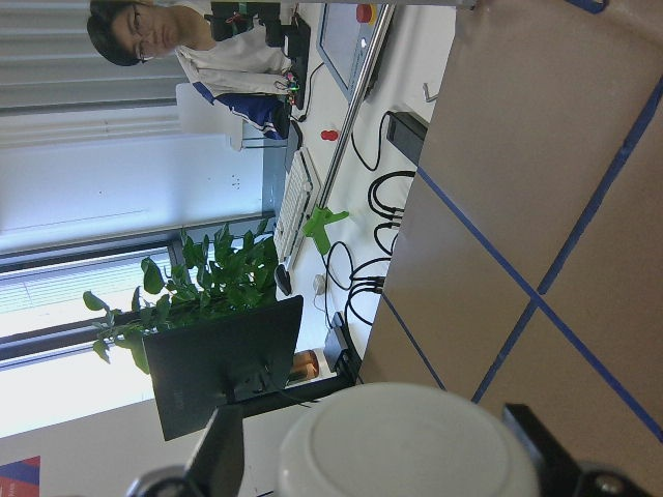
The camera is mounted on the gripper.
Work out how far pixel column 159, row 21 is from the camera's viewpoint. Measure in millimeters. ~1285 mm
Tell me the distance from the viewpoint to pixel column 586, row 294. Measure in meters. ~0.420 m
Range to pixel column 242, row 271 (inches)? ~114.8 in
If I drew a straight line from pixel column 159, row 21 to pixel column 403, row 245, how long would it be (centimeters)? ~102.0 cm
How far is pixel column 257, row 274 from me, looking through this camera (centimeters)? ~291.8 cm
